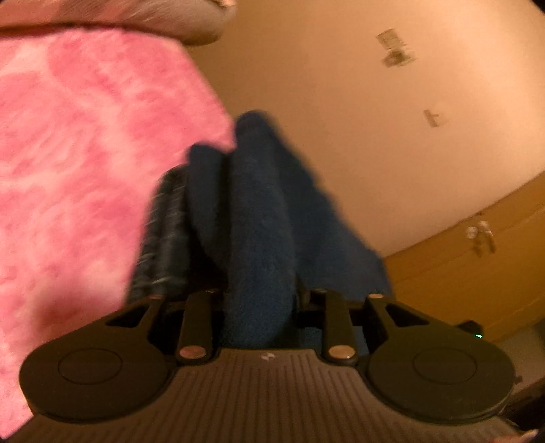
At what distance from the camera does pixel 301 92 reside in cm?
104.7

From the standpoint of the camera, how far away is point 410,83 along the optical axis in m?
0.834

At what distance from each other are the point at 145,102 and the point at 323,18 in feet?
3.589

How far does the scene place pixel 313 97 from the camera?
103.3cm

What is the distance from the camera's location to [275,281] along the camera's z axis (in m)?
0.102

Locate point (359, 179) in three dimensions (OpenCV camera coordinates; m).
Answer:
(0.400, -0.175, 1.069)

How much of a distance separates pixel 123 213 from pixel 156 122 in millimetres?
103

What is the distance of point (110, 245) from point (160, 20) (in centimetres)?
30.4

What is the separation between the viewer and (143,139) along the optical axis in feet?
0.647

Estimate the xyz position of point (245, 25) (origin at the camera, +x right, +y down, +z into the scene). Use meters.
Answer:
(-0.121, -0.983, 1.024)

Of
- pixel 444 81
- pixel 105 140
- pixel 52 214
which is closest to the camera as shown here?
pixel 52 214

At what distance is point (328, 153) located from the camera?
109.1 centimetres

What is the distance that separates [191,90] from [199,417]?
1.050 ft

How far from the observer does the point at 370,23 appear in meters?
0.797

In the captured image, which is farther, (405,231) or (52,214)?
(405,231)

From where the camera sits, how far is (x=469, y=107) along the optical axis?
750 millimetres

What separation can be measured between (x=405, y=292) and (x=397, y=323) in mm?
1143

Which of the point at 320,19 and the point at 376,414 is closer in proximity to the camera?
the point at 376,414

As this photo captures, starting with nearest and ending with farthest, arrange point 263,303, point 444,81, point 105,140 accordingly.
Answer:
point 263,303 < point 105,140 < point 444,81

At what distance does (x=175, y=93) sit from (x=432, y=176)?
3.444 feet

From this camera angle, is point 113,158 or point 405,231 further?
point 405,231

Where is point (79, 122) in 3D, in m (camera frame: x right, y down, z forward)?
(-0.149, -0.076, 0.149)

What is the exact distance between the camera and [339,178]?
3.628 ft
